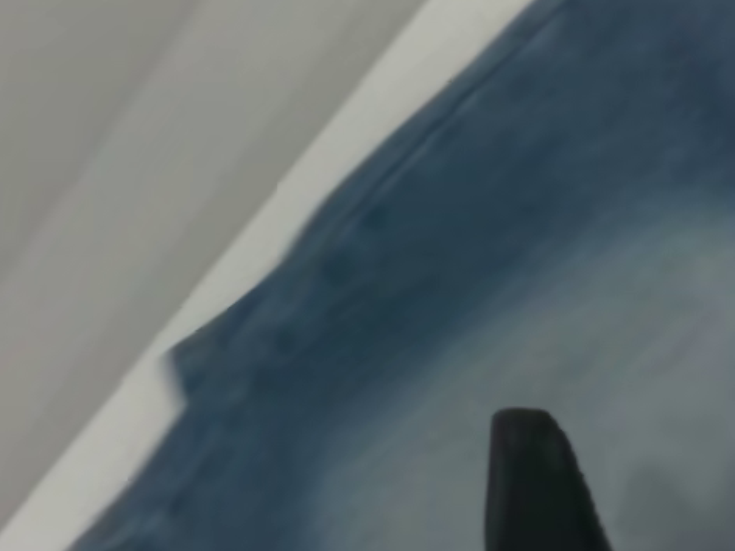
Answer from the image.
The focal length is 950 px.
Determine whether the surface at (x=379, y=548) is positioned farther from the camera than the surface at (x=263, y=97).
No.

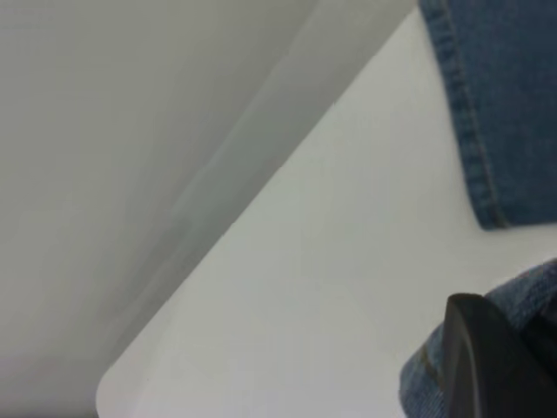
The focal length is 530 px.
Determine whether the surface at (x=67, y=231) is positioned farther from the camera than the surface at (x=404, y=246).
Yes.

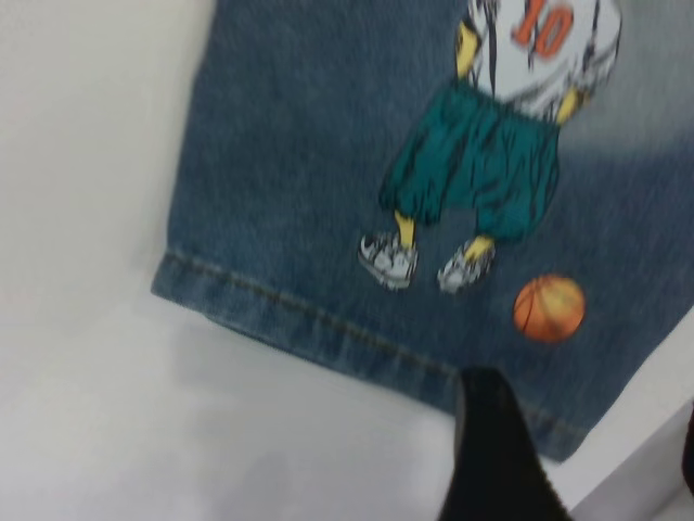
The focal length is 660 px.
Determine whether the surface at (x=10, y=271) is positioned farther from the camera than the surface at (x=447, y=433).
No.

